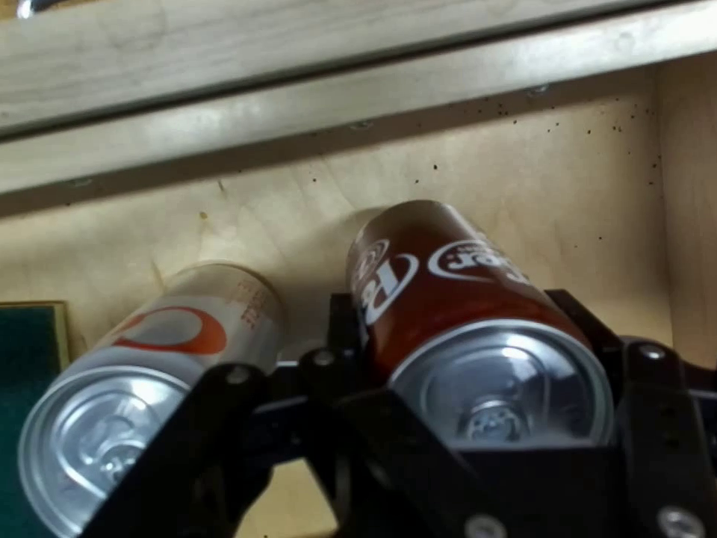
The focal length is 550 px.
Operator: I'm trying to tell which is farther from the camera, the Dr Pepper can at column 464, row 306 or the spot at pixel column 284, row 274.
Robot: The spot at pixel column 284, row 274 is the farther one.
